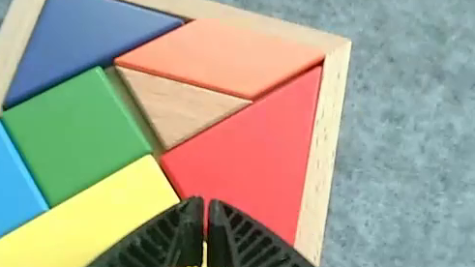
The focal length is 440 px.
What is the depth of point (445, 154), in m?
0.17
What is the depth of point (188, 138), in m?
0.15
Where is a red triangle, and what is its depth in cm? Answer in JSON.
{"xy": [259, 156], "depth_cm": 14.9}
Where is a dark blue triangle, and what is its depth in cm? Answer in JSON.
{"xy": [74, 30], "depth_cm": 15.1}
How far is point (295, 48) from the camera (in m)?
0.16
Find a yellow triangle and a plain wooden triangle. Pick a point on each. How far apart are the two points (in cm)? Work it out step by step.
Yellow triangle: at (74, 233), depth ~ 13.2 cm
Plain wooden triangle: at (175, 107), depth ~ 14.8 cm
Difference in the image plane ~ 4.8 cm
Depth difference = 14.8 - 13.2 = 1.6 cm
Total distance = sqrt(difference in the image plane**2 + depth difference**2) = sqrt(4.8**2 + 1.6**2) = 5.1 cm
